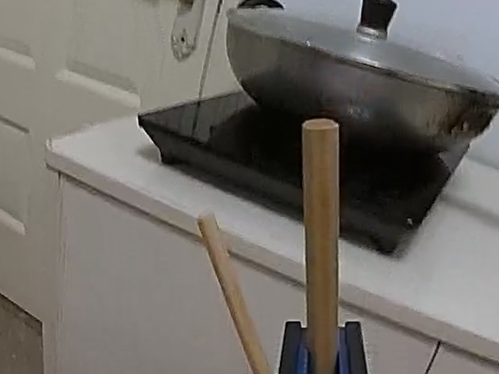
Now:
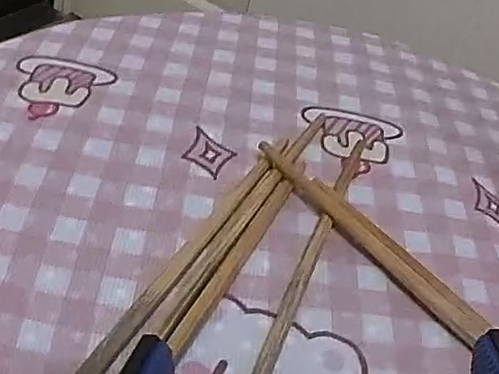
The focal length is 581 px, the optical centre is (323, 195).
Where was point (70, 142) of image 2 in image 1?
out of view
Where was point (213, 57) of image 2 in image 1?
out of view
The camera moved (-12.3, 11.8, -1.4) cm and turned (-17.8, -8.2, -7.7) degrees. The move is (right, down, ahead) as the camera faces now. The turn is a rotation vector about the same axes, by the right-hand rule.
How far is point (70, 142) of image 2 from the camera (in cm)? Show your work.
Same point in image 1: out of view, so can't triangulate
Depth ≈ 23.5 cm
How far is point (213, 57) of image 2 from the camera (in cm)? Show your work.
Same point in image 1: out of view, so can't triangulate
Depth ≈ 31.4 cm
